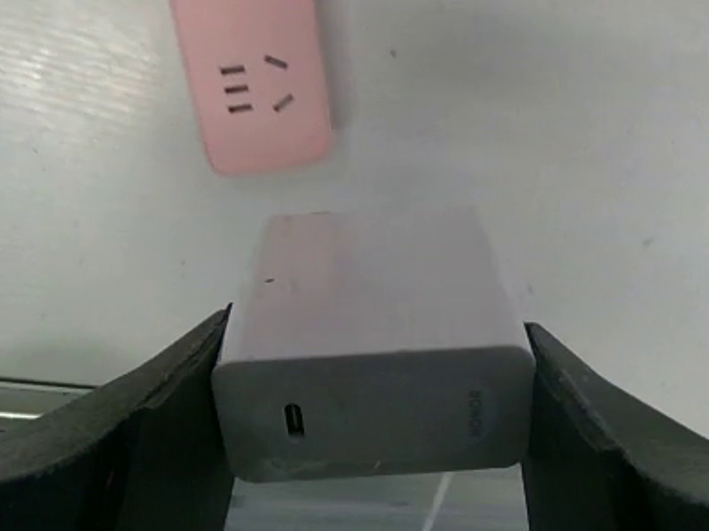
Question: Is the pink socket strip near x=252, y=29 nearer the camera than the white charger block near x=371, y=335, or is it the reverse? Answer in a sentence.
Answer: Looking at the pink socket strip near x=252, y=29 and the white charger block near x=371, y=335, what sits nearer the lens is the white charger block.

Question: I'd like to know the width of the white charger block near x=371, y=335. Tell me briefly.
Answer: The white charger block near x=371, y=335 measures 50 millimetres across.

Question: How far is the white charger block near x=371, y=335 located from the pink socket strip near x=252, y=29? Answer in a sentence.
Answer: The white charger block near x=371, y=335 and the pink socket strip near x=252, y=29 are 143 millimetres apart.

